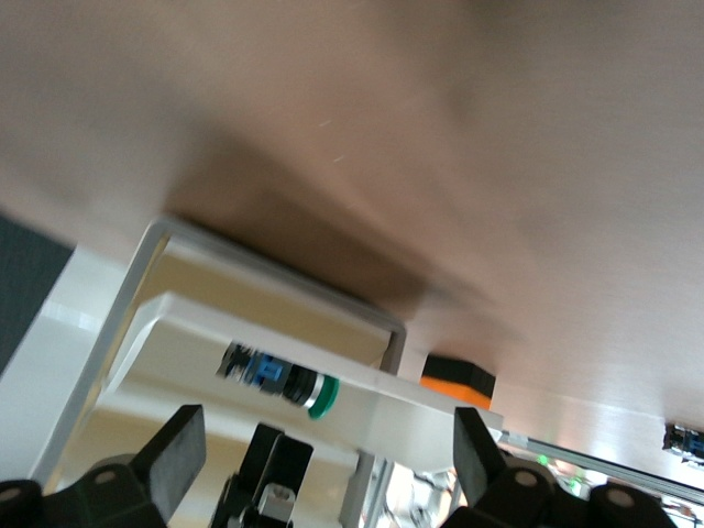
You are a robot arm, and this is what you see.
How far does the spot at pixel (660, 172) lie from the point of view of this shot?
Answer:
around 149 millimeters
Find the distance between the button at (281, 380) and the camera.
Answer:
around 287 millimeters
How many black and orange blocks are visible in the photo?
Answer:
There is one black and orange block visible.
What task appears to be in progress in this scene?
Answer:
Handling small parts with a container
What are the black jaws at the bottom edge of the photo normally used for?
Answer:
They are normally used for grasping and holding objects.
